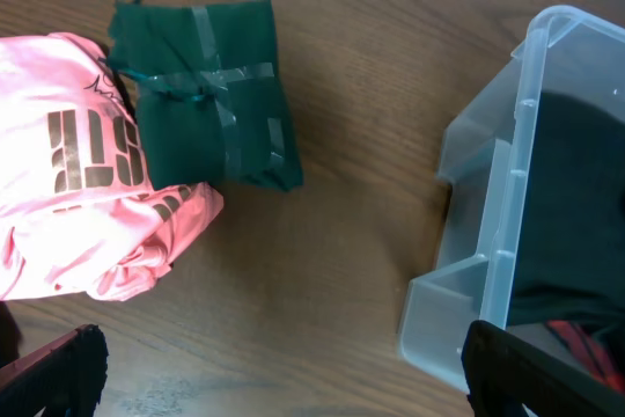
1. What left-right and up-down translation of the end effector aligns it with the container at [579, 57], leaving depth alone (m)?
0.223 m to the right, then 0.052 m up
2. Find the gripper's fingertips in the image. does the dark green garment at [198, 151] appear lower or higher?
higher
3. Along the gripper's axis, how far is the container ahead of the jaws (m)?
0.226 m
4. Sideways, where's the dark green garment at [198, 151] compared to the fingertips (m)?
0.058 m to the left
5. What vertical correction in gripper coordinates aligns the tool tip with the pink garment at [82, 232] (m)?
0.057 m down
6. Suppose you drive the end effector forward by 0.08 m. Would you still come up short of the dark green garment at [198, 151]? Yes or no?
yes
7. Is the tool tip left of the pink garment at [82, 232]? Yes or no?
no
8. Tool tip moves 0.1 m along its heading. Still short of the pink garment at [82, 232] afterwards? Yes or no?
yes
